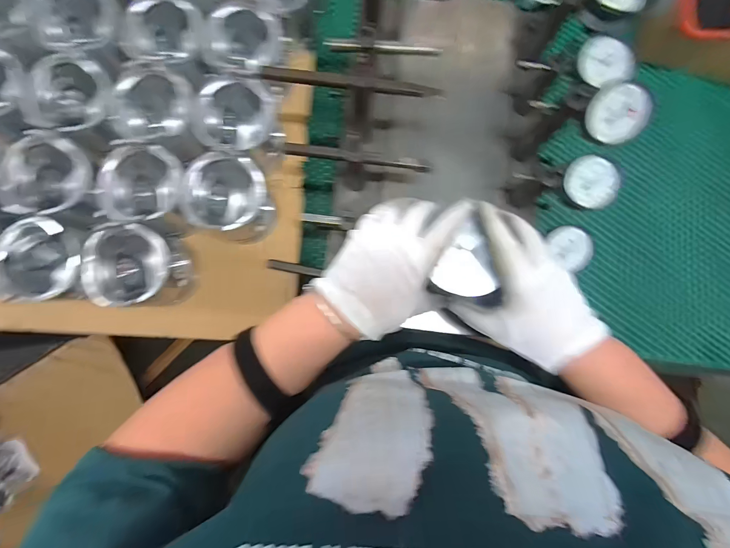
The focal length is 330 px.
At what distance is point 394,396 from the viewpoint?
0.20 meters

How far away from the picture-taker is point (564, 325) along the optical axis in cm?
28.1

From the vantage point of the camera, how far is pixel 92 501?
7.67 inches

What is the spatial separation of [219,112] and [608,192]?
0.42 meters

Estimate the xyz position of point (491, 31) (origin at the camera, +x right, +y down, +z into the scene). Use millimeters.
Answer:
(165, -318, 429)

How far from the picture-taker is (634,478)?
162 mm

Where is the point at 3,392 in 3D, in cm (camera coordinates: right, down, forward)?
(-117.1, 38.3, 105.9)

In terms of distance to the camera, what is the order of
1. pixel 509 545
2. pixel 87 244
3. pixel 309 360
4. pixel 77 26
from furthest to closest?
pixel 77 26, pixel 87 244, pixel 309 360, pixel 509 545

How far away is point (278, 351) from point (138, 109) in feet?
1.07

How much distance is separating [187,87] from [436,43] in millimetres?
304

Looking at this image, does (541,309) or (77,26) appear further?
(77,26)

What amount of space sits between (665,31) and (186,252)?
2.949 feet

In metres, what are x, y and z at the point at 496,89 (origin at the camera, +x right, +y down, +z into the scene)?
(0.161, -0.226, 0.402)

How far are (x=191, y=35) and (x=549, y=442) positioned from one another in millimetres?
494

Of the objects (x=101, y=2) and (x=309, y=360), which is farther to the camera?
(x=101, y=2)

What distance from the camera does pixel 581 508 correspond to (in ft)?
0.50

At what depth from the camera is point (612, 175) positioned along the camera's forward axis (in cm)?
32.6

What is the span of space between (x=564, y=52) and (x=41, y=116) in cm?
58.3

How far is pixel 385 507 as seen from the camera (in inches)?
5.52

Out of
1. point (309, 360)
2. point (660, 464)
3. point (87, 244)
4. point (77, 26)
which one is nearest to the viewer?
point (660, 464)

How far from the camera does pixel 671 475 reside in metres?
0.16

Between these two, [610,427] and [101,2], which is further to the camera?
[101,2]

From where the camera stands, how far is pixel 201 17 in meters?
0.36
